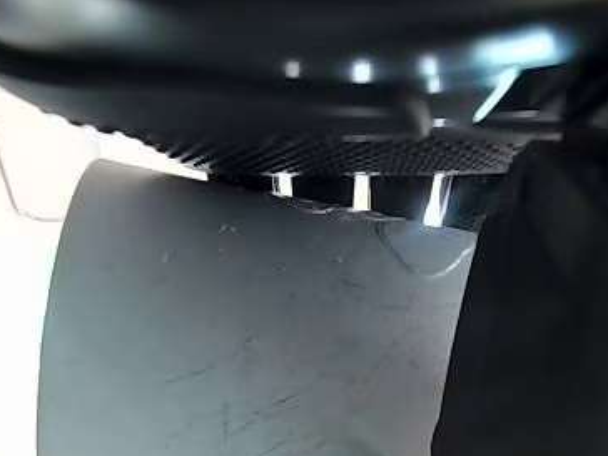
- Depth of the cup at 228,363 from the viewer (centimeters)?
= 8.0
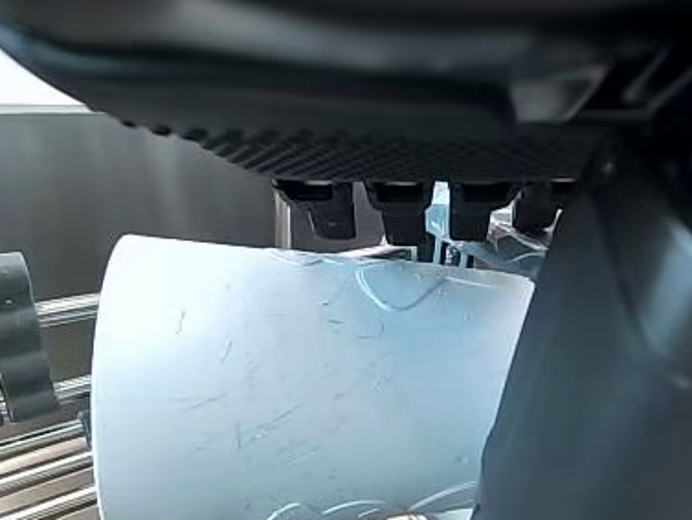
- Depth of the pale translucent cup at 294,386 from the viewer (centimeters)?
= 9.1
